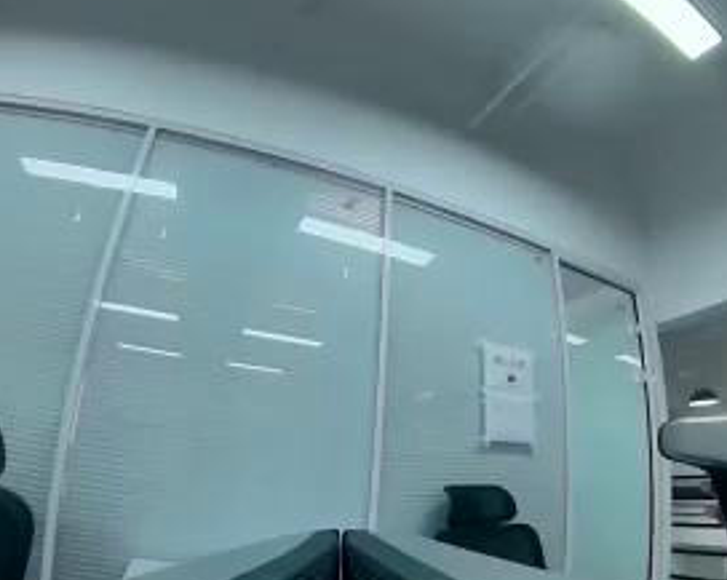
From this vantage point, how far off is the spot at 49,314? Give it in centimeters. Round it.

about 127cm

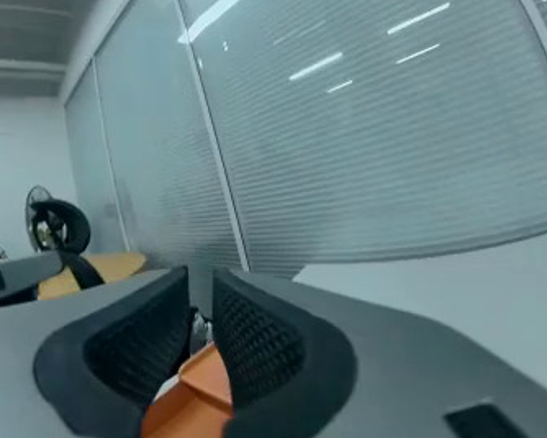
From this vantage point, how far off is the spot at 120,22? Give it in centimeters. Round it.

about 115cm

